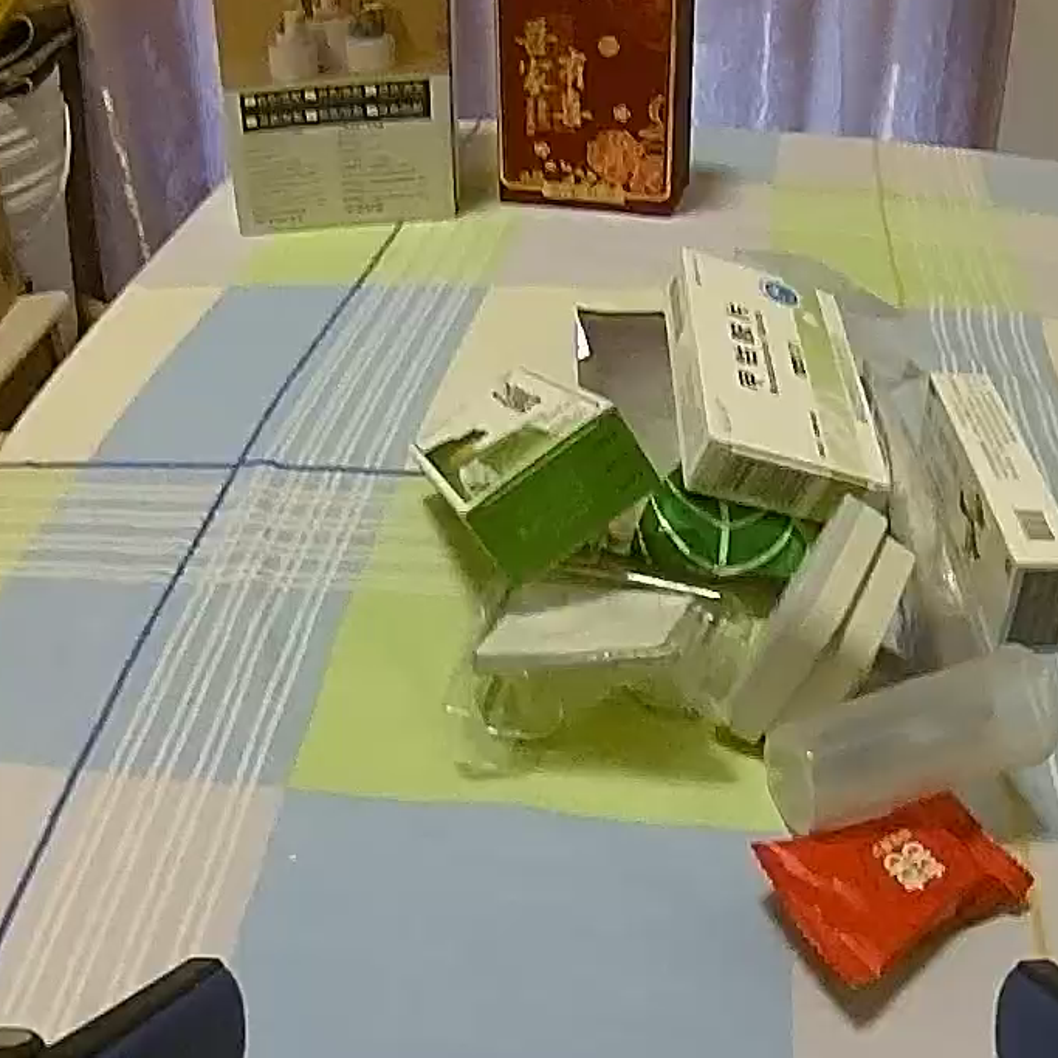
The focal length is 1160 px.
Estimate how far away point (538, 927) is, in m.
0.30
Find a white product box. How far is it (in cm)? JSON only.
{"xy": [338, 75], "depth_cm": 56.6}
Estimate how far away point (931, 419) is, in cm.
44.7
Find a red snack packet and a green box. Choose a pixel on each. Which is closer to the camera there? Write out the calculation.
Red snack packet: pixel (891, 883), depth: about 29.5 cm
Green box: pixel (539, 477), depth: about 33.6 cm
Comparison: 29.5 < 33.6
Closer to the camera: red snack packet
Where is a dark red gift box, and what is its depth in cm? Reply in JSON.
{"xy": [594, 75], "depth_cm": 58.9}
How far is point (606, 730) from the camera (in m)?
0.36
